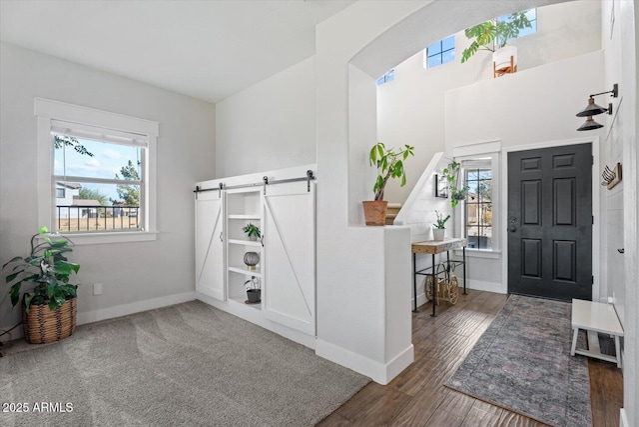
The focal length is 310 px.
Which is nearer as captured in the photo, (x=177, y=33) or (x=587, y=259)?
(x=177, y=33)

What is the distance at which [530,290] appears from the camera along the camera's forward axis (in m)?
4.35

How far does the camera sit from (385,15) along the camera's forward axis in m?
2.18

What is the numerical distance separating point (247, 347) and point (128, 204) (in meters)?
2.51

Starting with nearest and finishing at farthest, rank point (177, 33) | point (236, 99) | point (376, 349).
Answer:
point (376, 349), point (177, 33), point (236, 99)

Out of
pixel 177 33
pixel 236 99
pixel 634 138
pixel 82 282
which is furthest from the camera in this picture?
pixel 236 99

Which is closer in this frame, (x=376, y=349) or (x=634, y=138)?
(x=634, y=138)

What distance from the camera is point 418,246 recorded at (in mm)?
3654

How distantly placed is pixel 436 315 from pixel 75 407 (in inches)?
133

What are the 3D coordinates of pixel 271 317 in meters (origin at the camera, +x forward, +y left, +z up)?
(3.09, 0.49, -1.05)

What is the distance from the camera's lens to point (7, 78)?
118 inches

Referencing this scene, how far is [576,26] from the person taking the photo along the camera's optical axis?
447 centimetres

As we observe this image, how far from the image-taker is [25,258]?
305 cm

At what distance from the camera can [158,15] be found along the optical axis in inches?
103

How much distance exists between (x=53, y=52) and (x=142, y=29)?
1.20 meters

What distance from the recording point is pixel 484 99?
473 centimetres

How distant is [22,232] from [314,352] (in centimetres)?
313

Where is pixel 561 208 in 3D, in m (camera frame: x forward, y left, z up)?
(4.10, -3.24, 0.07)

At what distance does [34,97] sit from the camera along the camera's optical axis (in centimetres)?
315

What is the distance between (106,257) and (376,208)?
10.7 ft

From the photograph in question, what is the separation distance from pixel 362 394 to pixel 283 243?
1.44m

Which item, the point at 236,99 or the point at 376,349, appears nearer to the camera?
the point at 376,349

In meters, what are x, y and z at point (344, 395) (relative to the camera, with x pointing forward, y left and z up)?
(2.03, -0.17, -1.21)
